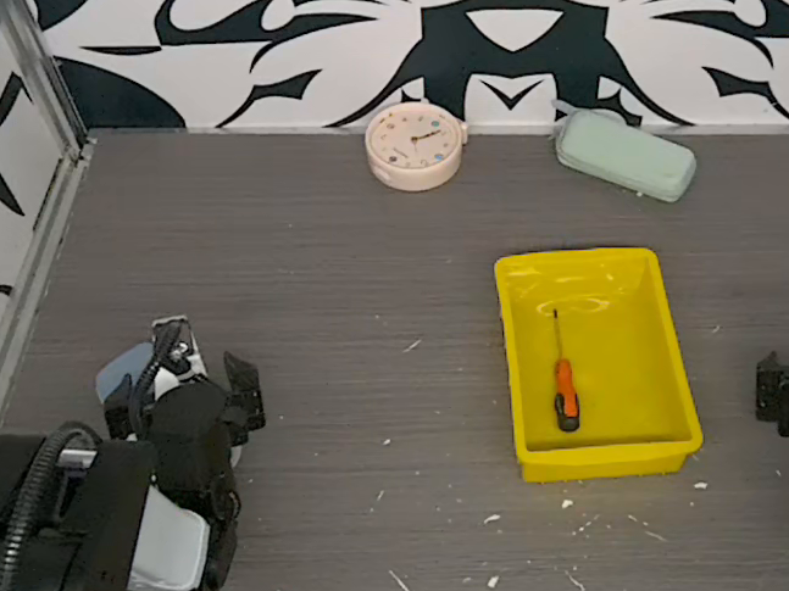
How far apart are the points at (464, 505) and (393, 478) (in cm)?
8.0
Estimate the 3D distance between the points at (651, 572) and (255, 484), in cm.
40.0
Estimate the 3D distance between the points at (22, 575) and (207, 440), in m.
0.28
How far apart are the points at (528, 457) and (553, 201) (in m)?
0.41
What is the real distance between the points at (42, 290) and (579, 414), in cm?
66.3
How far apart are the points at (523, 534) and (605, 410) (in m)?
0.16
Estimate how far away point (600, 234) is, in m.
1.13
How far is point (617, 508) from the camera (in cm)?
90.9
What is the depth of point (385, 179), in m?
1.17
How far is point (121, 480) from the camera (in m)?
0.52
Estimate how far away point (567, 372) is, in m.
0.99
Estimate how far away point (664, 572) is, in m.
0.88
